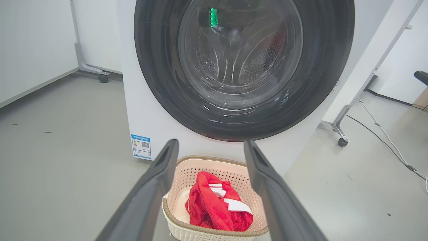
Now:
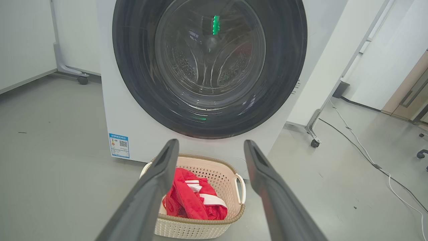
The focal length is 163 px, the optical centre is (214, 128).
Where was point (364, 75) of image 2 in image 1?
[395, 66]
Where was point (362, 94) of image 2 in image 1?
[392, 86]
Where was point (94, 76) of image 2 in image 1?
[114, 74]
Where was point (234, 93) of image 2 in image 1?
[262, 91]
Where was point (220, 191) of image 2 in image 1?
[244, 196]
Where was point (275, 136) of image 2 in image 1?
[305, 138]
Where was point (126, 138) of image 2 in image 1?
[148, 139]
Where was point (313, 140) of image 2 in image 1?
[341, 139]
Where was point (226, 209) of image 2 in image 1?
[251, 215]
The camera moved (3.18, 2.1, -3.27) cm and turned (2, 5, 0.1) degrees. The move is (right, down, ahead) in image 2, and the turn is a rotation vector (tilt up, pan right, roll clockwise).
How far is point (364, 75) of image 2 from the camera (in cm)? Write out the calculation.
Match in image 1: (395, 66)
Lens distortion: too large to triangulate
Estimated depth ≈ 274.1 cm
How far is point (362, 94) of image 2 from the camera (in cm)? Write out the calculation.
Match in image 1: (392, 86)
Lens distortion: too large to triangulate
Estimated depth ≈ 290.1 cm
